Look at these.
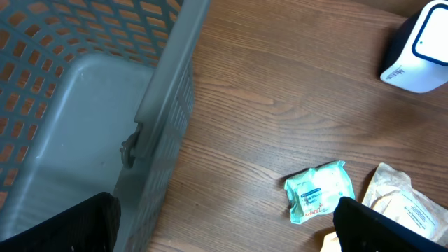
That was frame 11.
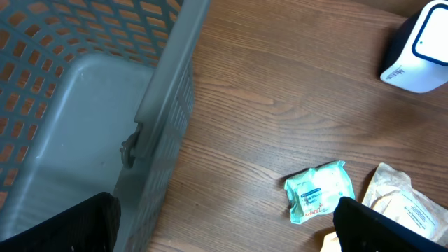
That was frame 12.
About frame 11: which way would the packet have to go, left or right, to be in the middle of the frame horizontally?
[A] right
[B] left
B
